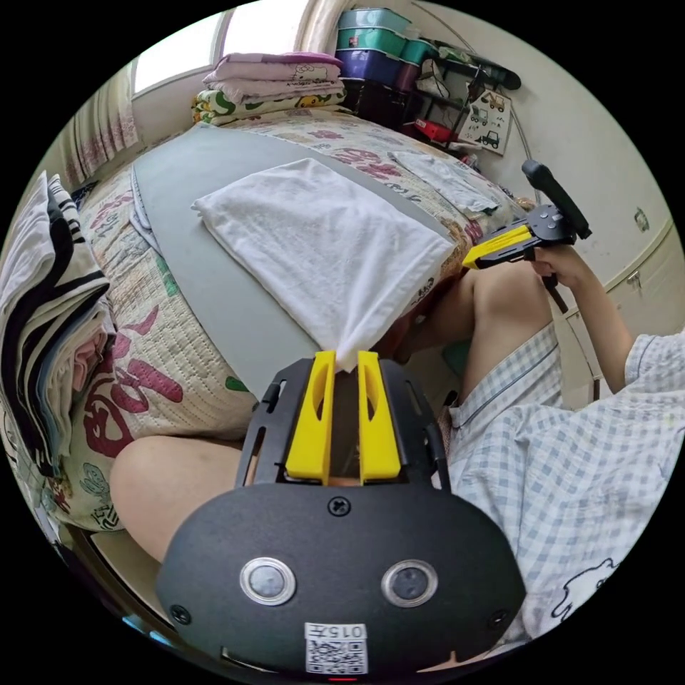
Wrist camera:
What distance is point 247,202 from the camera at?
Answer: Looks like 40.8 cm.
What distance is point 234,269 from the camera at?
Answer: Looks like 36.9 cm.
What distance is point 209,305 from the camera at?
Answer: Looks like 33.4 cm.
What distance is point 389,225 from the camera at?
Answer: Looks like 41.8 cm.
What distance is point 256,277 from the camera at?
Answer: Looks like 36.8 cm.
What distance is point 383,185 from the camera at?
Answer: Looks like 60.2 cm.
